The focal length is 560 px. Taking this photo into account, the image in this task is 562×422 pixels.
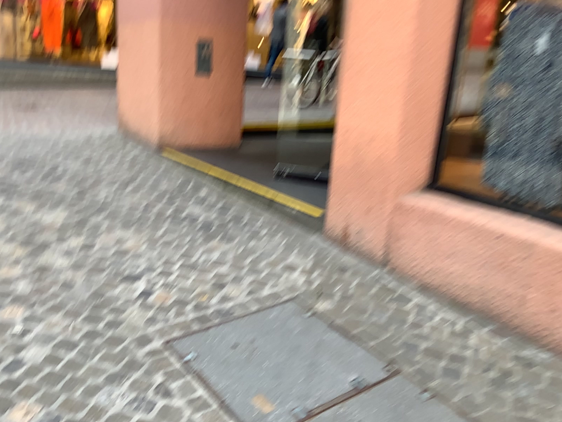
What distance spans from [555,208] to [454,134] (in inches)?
27.2

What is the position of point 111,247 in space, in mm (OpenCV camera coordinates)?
(-964, 209, 3174)

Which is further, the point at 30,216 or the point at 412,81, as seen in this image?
the point at 30,216

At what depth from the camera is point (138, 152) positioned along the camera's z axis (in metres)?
4.99

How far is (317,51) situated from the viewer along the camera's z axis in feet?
13.5

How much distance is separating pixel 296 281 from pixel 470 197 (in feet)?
3.56

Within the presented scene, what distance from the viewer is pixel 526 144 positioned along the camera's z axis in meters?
3.05

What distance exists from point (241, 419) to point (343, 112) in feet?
6.24

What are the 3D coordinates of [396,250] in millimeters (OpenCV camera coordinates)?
(642, 218, 3107)

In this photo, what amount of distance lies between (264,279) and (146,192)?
1519 mm

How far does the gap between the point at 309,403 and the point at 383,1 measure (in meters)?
2.07

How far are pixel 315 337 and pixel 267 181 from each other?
198 cm

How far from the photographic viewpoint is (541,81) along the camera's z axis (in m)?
2.97

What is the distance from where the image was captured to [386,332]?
8.23 feet

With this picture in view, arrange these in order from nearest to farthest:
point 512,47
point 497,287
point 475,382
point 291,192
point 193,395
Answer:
point 193,395
point 475,382
point 497,287
point 512,47
point 291,192

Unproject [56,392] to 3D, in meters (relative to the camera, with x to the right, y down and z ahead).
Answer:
(-0.82, 0.66, 2.01)

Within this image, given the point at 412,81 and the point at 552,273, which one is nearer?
the point at 552,273

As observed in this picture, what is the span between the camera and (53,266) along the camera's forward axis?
2.93m

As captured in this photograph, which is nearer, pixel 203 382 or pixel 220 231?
pixel 203 382

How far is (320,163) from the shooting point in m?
4.47

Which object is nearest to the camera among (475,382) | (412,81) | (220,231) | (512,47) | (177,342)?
(475,382)

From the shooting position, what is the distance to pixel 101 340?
2.33 m

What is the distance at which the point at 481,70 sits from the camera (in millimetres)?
3069
